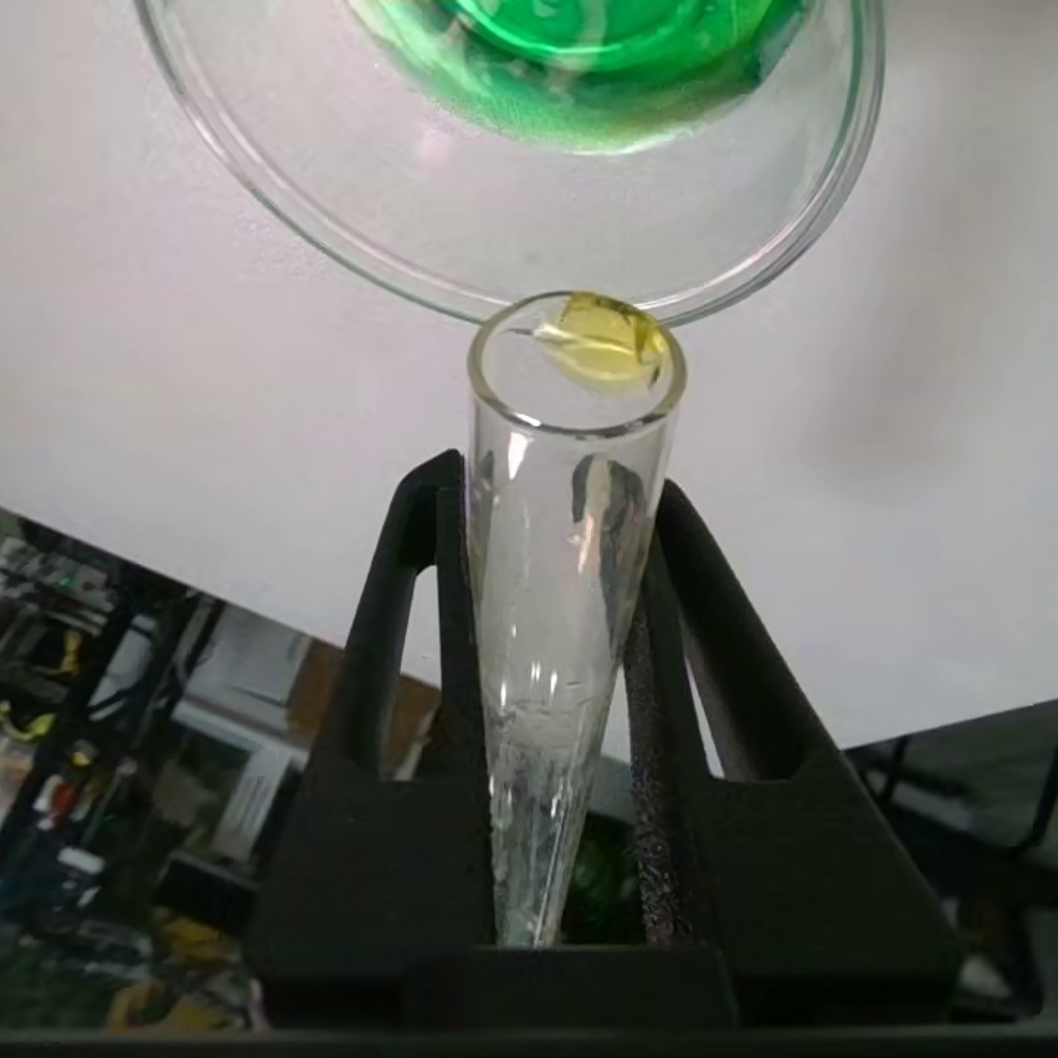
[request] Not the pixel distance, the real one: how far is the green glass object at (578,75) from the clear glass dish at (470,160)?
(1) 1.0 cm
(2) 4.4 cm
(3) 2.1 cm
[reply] 3
